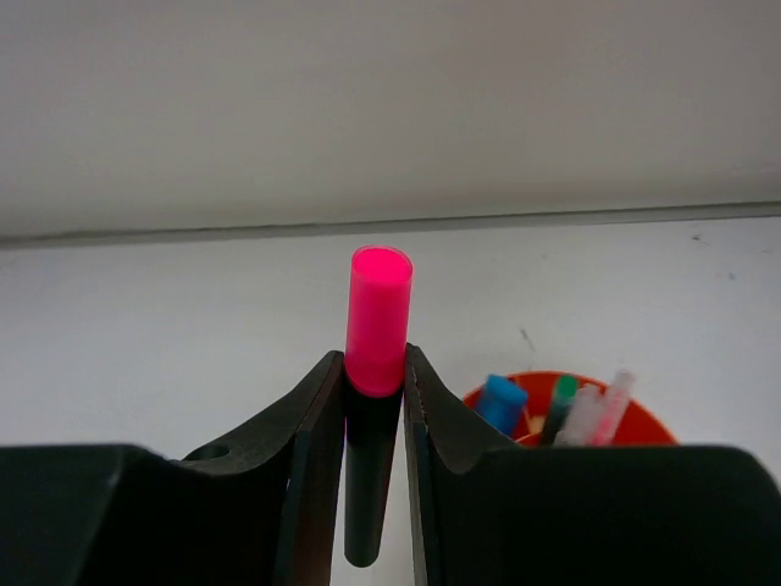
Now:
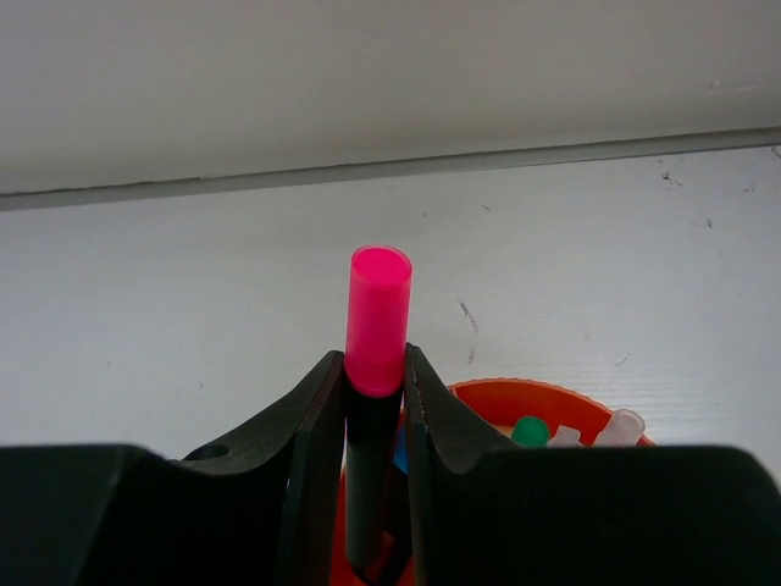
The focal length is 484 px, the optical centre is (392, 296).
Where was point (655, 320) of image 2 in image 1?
[682, 351]
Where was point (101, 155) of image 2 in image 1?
[245, 204]
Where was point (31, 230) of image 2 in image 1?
[186, 258]
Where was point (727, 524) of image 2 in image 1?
on the gripper
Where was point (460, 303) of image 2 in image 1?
[521, 330]
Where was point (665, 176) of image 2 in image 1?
[696, 237]
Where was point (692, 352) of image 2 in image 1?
[713, 378]
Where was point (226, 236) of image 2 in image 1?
[336, 269]
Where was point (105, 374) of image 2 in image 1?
[241, 368]
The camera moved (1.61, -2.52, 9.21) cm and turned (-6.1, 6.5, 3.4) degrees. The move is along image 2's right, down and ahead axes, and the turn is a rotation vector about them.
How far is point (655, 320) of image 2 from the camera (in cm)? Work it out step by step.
Same point in image 1: (682, 351)
Lens distortion: small
Without the rotation = (682, 351) rotated by (6.1, -6.5, -3.4) degrees = (612, 283)
Shift in x = 612 - 655 = -43 px
Pixels from centre = 612 - 392 = 220 px
Depth = (focal length × move right - pixels from centre × move ahead) / shift = (484 × 1.61 - 220 × 9.21) / (-43) = (779.24 - 2026.2) / (-43) = -1246.96 / (-43) = 29.0 cm
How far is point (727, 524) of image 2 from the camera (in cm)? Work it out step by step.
Same point in image 1: it moves with the camera, so can't triangulate
Depth ≈ 3.0 cm
